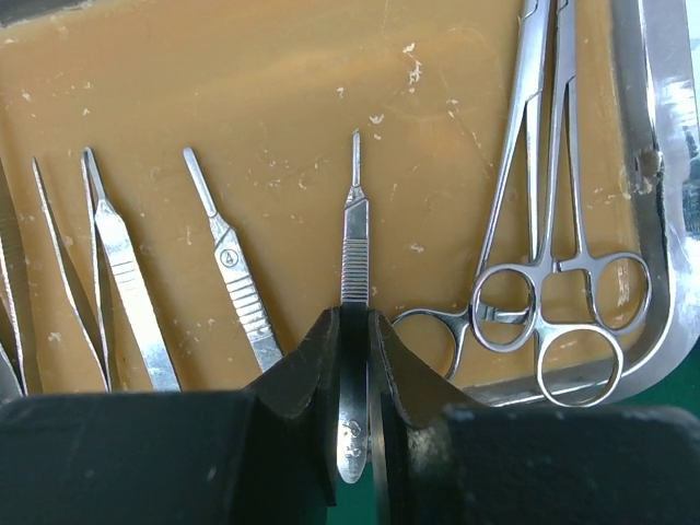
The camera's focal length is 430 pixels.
> What's the distance from my viewpoint to the point at <415, 399>, in mm? Format: JSON
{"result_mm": 75}
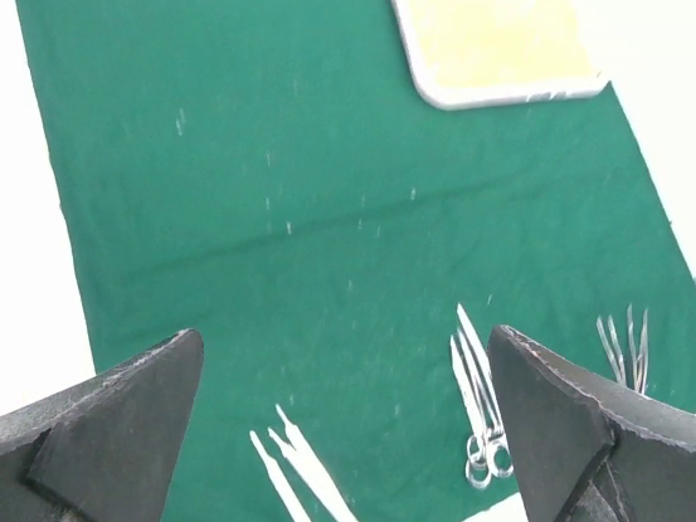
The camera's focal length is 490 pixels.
> What's the distance from my viewpoint to the point at <548, 35>, in mm? Format: JSON
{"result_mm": 575}
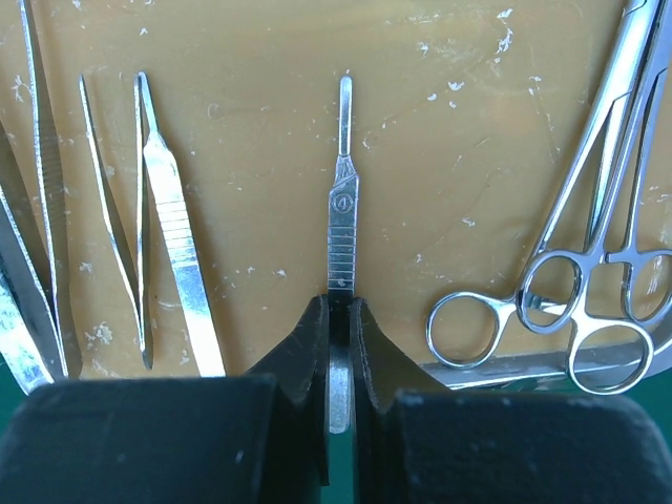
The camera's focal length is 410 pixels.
> What's the distance from my viewpoint to the point at <571, 139>, in mm? Format: JSON
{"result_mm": 131}
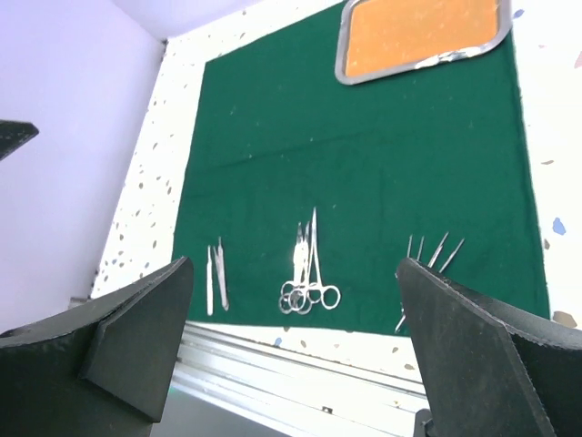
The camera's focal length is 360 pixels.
> What's the distance from my viewpoint to the point at <547, 277>, in mm? Format: JSON
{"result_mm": 376}
